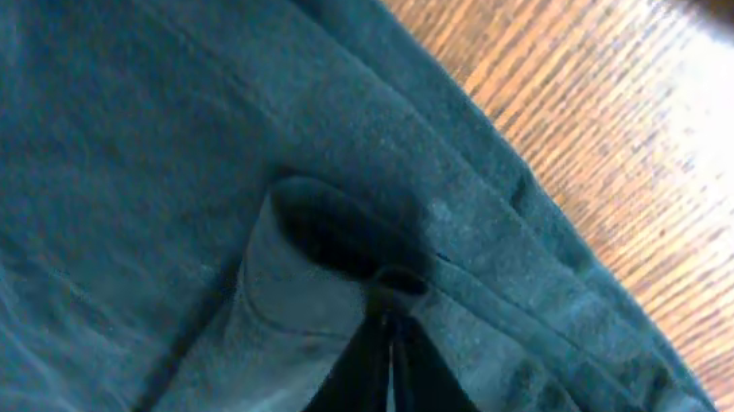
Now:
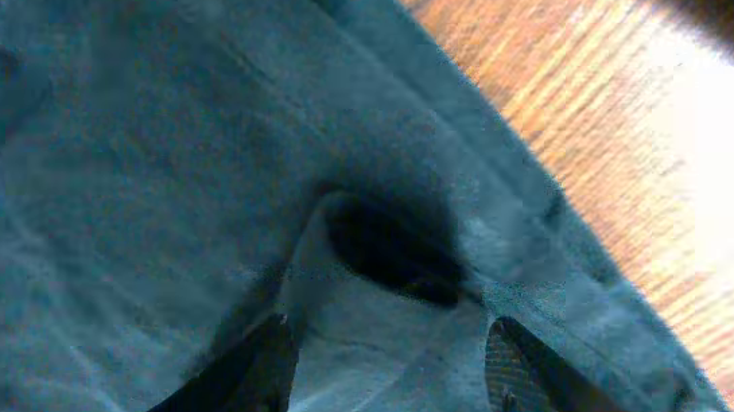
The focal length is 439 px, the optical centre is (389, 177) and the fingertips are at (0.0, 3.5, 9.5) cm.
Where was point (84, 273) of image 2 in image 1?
[35, 274]
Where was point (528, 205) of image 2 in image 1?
[494, 186]
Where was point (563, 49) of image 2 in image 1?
[527, 15]
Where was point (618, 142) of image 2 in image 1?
[589, 115]
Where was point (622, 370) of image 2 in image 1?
[597, 360]
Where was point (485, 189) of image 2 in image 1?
[448, 170]
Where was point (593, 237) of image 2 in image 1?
[564, 220]
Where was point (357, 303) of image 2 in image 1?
[318, 293]
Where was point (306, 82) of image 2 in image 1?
[253, 59]
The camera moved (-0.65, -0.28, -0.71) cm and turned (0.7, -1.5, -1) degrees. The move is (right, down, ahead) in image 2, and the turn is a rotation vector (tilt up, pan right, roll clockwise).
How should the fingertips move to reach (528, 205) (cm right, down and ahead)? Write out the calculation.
Match in image 1: (494, 186)
Lens distortion: small
Corrected for the turn = (494, 186) rotated by (-0.7, 1.5, 1) degrees = (506, 193)
Parallax in x = 506 - 528 = -22 px
Pixels from centre = 506 - 389 = 117 px
Depth = (focal length × move right - pixels from centre × move ahead) / parallax = (439 × (-0.65) - 117 × (-0.71)) / (-22) = (-285.35 - (-83.07)) / (-22) = -202.28 / (-22) = 9.2 cm
Right of the camera = (x - centre x) × depth / focal length = (528 - 389) × 9.2 / 439 = 2.9 cm
Down from the camera = (y - centre y) × depth / focal length = (205 - 177) × 9.2 / 439 = 0.6 cm
Offset = (right, down, depth) - fingertips = (2.9, 0.6, 9.2) - (0.0, 3.5, 9.5) = (2.9, -2.9, -0.3) cm
Between the fingers? no
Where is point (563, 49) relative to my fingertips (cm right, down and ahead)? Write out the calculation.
Match in image 1: (527, 15)
Lens distortion: small
Corrected for the turn = (527, 15) rotated by (-0.7, 1.5, 1) degrees = (542, 22)
Parallax in y = 22 - 49 = -27 px
Pixels from centre = 22 - 177 = -155 px
Depth = (focal length × move down - pixels from centre × move ahead) / parallax = (439 × (-0.28) - (-155) × (-0.71)) / (-27) = (-122.92 - 110.05) / (-27) = -232.97 / (-27) = 8.6 cm
Right of the camera = (x - centre x) × depth / focal length = (563 - 389) × 8.6 / 439 = 3.4 cm
Down from the camera = (y - centre y) × depth / focal length = (49 - 177) × 8.6 / 439 = -2.5 cm
Offset = (right, down, depth) - fingertips = (3.4, -2.5, 8.6) - (0.0, 3.5, 9.5) = (3.4, -6.0, -0.9) cm
Between the fingers? no
